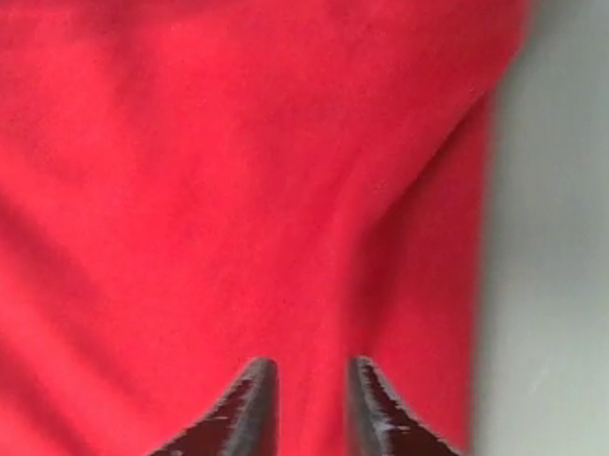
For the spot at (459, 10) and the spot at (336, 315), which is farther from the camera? the spot at (336, 315)
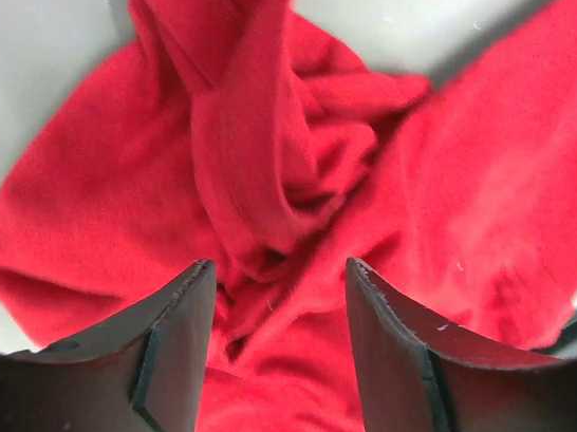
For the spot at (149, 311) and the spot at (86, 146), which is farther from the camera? the spot at (86, 146)
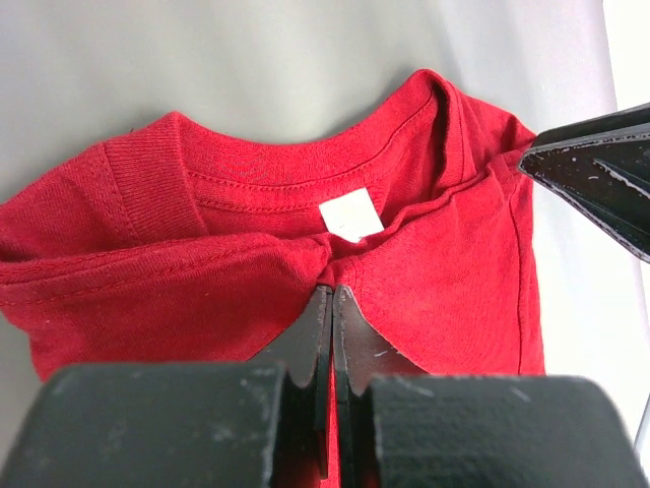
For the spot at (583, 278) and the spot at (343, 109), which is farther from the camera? the spot at (583, 278)
